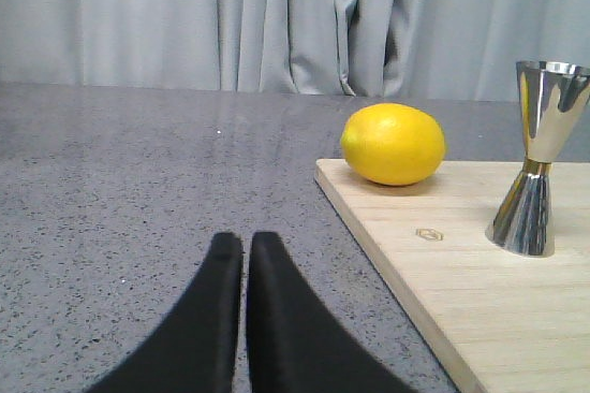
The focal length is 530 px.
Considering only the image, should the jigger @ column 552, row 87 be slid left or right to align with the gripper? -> left
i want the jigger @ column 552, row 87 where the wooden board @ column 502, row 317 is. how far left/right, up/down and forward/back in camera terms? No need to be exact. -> 2 inches to the left, 5 inches down and 2 inches back
